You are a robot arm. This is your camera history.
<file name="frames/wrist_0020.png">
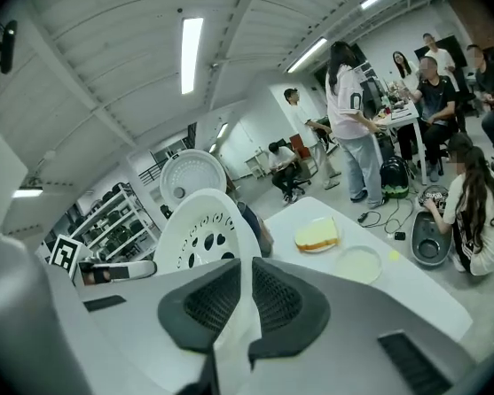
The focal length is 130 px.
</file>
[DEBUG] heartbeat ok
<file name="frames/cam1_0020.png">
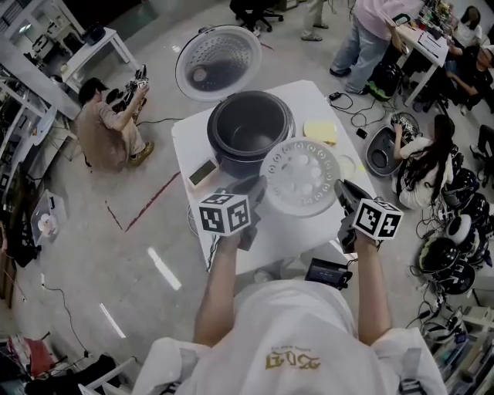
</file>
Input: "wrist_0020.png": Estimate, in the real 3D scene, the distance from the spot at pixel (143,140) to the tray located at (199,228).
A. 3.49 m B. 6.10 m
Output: A
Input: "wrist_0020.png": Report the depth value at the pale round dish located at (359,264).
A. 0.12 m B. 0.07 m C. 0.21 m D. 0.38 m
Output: C
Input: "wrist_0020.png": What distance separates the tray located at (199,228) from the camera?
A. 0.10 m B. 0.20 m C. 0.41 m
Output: B
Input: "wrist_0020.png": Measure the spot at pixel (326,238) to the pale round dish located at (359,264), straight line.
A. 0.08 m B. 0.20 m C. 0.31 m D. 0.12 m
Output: D
